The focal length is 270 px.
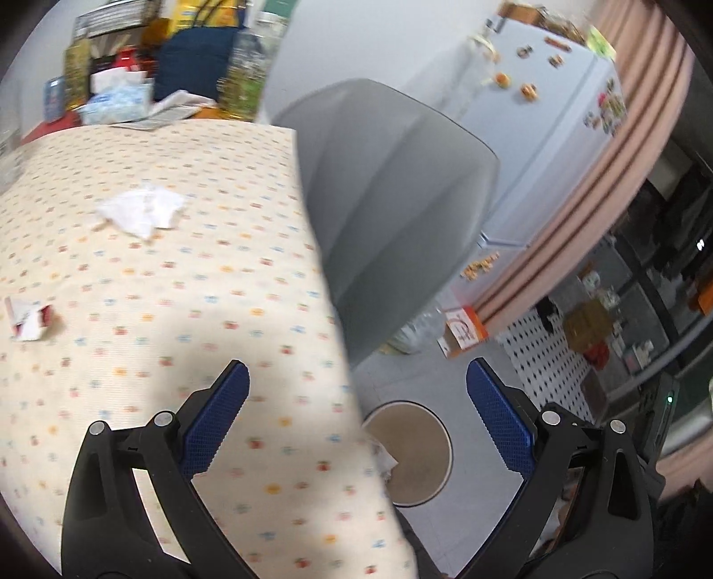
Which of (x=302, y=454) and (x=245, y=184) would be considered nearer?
(x=302, y=454)

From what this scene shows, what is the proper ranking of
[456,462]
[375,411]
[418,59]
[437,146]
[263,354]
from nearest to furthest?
[263,354] → [437,146] → [375,411] → [418,59] → [456,462]

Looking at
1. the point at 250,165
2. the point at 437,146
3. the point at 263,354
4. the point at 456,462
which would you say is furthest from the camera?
the point at 456,462

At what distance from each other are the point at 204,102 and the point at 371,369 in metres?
1.037

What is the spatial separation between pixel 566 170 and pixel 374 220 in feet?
2.683

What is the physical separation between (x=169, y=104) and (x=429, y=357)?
4.304 ft

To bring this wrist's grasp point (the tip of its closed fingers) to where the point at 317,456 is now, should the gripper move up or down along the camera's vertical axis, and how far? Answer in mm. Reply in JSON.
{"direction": "down", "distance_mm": 76}

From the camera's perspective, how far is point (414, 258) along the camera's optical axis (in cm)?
45.3

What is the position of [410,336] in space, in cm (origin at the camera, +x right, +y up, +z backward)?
(20.4, -19.6, -101.4)

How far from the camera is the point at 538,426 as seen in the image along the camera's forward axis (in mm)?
61

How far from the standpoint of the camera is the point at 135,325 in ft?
0.490

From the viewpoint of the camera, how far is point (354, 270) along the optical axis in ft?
1.879

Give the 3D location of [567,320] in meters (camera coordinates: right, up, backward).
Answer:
(2.021, -0.342, -2.039)

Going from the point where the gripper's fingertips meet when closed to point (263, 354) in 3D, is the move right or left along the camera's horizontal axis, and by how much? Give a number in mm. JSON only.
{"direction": "left", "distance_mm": 66}

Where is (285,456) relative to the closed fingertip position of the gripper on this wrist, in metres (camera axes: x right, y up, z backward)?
(-0.044, -0.073, -0.014)

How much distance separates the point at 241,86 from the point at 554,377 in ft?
7.362

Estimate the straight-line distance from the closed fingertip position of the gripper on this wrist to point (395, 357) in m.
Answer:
1.058

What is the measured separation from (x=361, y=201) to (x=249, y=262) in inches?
13.95

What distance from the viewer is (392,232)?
0.499 metres

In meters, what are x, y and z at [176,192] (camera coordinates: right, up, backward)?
(-0.202, 0.104, -0.246)

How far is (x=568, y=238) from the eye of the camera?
3.109 ft

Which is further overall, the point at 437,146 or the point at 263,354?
the point at 437,146

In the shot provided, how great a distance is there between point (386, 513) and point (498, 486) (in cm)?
123.6

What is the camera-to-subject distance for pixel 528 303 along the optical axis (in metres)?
1.159

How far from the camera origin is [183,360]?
0.154 metres

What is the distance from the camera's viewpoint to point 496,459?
96.7 centimetres

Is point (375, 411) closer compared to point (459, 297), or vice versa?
point (375, 411)
